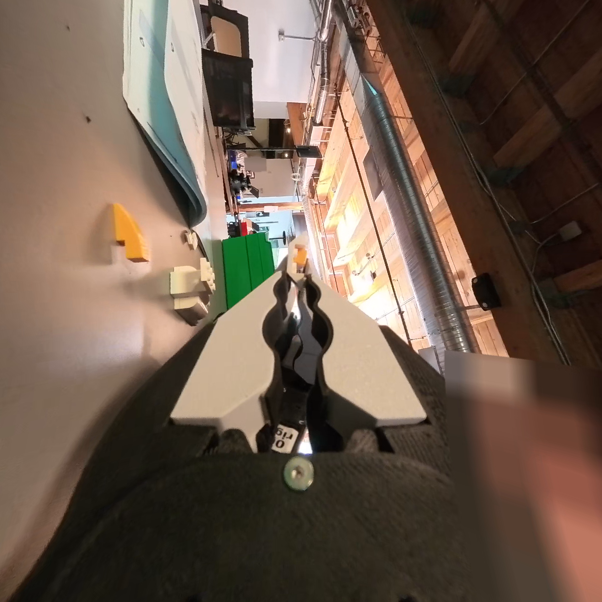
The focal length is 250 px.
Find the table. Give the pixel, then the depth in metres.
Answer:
[65, 163], 0.080 metres

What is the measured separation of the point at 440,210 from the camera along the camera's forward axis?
297.3 cm

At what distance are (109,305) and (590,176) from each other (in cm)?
309.6

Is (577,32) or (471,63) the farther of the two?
(471,63)

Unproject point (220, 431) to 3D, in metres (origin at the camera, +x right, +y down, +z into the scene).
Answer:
(-0.020, 0.032, 0.062)

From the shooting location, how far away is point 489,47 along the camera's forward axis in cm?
249.7

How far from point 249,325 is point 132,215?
0.087 m

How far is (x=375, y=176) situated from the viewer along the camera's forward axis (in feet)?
10.993

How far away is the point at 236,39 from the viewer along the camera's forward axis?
1976mm

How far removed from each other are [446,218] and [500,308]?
4.573ft

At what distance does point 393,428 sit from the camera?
63 mm

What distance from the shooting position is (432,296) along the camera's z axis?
8.404ft

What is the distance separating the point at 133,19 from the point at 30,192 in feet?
0.535

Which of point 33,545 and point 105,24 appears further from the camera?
point 105,24

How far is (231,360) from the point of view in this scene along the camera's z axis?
3.14 inches

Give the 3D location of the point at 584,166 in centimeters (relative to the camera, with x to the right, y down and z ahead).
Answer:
(220.8, -105.2, 196.8)

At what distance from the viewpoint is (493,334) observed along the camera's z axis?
2850mm

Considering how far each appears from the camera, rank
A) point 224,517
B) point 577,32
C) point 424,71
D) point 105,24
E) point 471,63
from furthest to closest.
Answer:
point 424,71 > point 471,63 > point 577,32 > point 105,24 > point 224,517
